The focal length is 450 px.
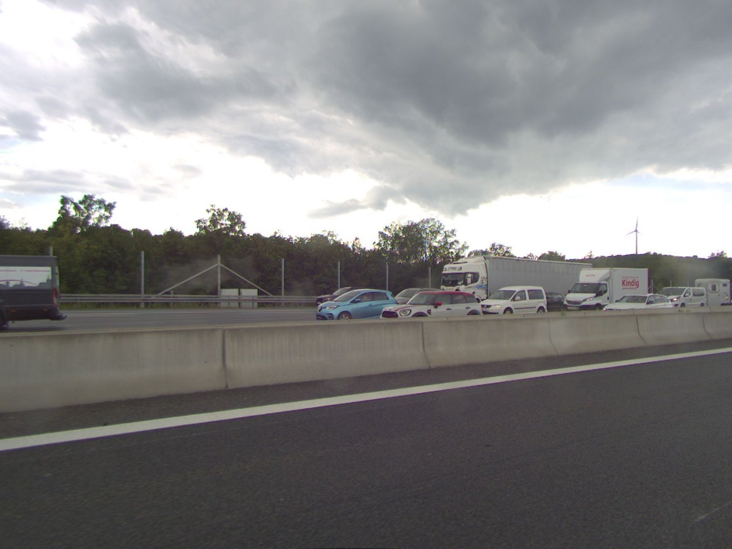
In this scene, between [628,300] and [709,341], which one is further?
[628,300]

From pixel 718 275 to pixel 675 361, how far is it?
127 feet

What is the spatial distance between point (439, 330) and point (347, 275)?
68845 millimetres

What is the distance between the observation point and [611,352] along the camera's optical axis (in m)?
9.26

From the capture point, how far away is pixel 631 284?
30.9 metres

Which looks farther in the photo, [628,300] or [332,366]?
[628,300]

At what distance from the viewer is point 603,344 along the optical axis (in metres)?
10.7

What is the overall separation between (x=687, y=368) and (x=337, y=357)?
6.16 m

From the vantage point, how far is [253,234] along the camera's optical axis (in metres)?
74.5

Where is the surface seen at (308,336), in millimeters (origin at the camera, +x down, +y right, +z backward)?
(906, -874, -6807)

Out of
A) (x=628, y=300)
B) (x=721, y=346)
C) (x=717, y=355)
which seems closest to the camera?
(x=717, y=355)

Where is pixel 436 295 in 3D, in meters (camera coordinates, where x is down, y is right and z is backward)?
(0.80, 2.83, -18.20)

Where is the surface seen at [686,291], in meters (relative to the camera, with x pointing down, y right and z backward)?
(1.26, 25.03, -35.95)

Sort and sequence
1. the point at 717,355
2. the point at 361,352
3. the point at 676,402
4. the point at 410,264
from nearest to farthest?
the point at 676,402
the point at 361,352
the point at 717,355
the point at 410,264

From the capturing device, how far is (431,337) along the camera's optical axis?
26.7 ft

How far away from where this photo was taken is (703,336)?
1276cm

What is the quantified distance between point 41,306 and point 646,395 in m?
18.6

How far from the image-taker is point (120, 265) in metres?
64.1

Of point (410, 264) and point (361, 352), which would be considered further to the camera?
point (410, 264)

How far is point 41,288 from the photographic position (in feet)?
53.0

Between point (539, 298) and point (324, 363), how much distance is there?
2167 centimetres

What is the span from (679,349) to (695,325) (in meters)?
4.15

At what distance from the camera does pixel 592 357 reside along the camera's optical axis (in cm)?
878
